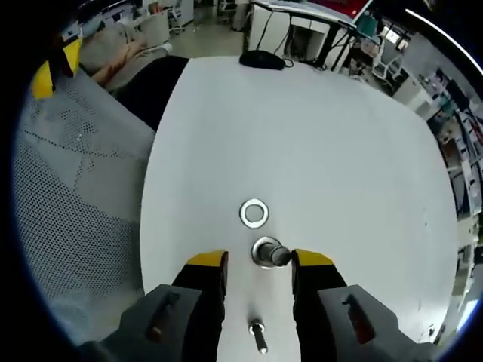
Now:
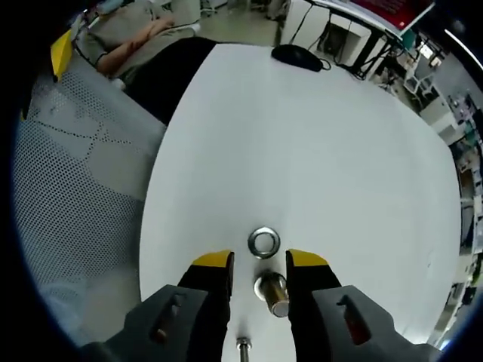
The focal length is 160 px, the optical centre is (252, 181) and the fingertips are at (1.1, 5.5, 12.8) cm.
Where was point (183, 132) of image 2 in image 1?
[170, 141]
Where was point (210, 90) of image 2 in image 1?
[190, 99]
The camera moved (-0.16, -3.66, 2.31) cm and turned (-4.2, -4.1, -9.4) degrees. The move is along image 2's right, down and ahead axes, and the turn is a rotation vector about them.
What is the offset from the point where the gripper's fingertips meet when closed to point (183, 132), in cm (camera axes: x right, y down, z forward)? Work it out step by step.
Same point in image 1: (170, 141)
Lens distortion: too large to triangulate
Depth by eye ≈ 20.1 cm
Right of the camera ≈ -9.6 cm
Down from the camera ≈ -6.9 cm
Offset = (right, down, depth) − fingertips = (-9.6, -6.9, 20.1) − (1.1, 5.5, 12.8) = (-10.7, -12.4, 7.3) cm
Between the fingers? no
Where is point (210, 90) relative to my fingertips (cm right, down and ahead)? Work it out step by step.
Same point in image 1: (190, 99)
Lens distortion: too large to triangulate
Depth by eye ≈ 22.6 cm
Right of the camera ≈ -6.8 cm
Down from the camera ≈ -15.0 cm
Offset = (right, down, depth) − fingertips = (-6.8, -15.0, 22.6) − (1.1, 5.5, 12.8) = (-7.9, -20.5, 9.8) cm
Between the fingers? no
